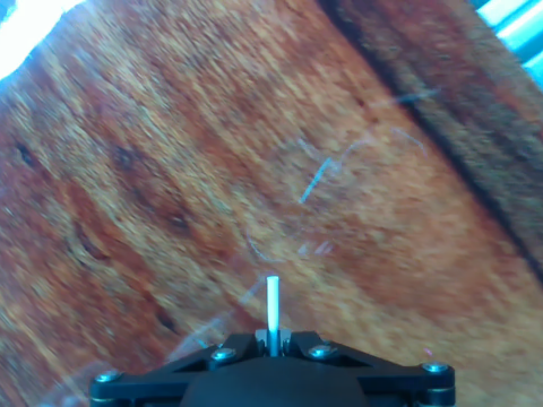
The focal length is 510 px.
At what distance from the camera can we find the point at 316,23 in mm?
300

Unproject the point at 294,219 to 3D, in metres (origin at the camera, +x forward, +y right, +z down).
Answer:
(0.323, 0.015, 0.010)

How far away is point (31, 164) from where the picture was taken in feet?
1.157

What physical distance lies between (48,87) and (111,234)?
0.105 metres

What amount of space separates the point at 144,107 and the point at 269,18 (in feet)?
0.321

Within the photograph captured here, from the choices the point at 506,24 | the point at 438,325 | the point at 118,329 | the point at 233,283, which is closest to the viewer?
the point at 506,24

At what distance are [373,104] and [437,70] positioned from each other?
0.131 ft

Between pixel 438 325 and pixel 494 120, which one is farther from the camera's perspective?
pixel 438 325

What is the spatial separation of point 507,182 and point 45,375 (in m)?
0.343

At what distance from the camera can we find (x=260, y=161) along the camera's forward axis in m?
0.321

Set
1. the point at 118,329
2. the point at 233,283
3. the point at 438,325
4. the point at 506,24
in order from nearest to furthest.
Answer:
1. the point at 506,24
2. the point at 438,325
3. the point at 233,283
4. the point at 118,329

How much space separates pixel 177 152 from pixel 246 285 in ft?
0.322

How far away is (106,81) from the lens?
332 mm

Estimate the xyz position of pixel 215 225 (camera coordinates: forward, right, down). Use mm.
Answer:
(334, -37, 14)

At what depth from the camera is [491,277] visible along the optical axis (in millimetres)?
304

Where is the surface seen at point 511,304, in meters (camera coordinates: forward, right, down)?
(0.304, 0.144, 0.060)

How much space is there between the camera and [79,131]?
342 millimetres

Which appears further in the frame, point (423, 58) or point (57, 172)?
point (57, 172)

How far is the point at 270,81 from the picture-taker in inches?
12.26

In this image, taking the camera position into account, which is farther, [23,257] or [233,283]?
[23,257]

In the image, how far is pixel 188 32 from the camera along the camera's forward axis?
31.6 centimetres

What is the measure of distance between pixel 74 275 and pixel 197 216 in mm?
102

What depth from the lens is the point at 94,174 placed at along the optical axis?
1.132 feet
